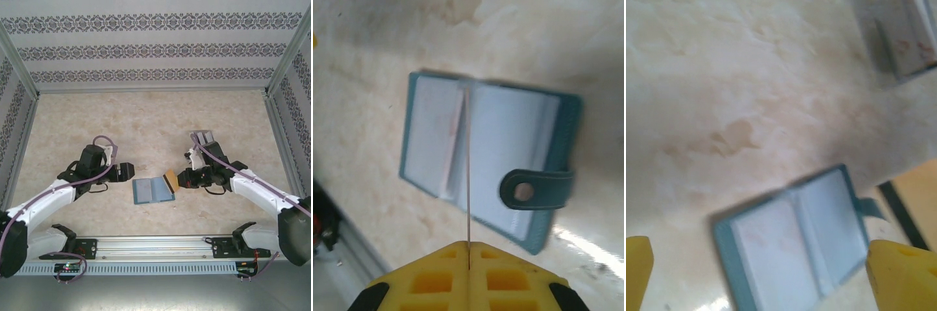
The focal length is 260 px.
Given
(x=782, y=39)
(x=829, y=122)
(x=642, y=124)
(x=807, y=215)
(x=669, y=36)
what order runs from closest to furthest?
(x=642, y=124), (x=669, y=36), (x=807, y=215), (x=782, y=39), (x=829, y=122)

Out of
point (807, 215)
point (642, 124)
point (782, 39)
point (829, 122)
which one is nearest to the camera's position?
point (642, 124)

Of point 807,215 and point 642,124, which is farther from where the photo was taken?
point 807,215

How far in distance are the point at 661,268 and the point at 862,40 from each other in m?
0.35

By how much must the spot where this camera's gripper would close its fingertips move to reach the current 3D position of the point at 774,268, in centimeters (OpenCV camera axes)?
(0.2, 5.5, 10.9)

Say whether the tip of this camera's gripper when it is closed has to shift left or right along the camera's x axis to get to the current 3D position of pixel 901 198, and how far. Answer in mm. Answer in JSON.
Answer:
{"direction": "right", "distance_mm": 102}

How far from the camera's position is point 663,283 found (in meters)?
0.15

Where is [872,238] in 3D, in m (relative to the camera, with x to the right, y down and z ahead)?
(0.099, 0.091, 0.289)

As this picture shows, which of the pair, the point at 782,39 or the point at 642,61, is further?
the point at 782,39

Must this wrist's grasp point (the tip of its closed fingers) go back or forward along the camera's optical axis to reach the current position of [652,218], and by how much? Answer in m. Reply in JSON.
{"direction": "forward", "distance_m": 0.063}

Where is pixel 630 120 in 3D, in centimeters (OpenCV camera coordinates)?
(-9.9, -2.3, 15.7)

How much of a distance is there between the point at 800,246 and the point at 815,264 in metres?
0.02

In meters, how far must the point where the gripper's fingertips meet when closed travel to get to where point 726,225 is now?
0.09

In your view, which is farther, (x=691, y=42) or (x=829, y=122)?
(x=829, y=122)

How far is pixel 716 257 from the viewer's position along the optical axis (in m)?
0.18

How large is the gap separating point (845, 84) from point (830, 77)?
2.6 cm

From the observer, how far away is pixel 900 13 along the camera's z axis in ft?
1.05

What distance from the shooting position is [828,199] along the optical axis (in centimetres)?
25.6

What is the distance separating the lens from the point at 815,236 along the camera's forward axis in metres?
0.24

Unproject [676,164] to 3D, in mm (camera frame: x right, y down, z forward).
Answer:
(-73, 6, 171)

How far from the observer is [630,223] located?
0.15m

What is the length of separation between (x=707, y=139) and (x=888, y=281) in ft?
0.49

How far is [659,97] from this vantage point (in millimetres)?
172

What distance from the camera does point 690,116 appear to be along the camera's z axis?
184 millimetres

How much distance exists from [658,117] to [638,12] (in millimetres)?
78

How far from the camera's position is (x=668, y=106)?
6.88 inches

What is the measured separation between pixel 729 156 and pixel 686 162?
1.37 inches
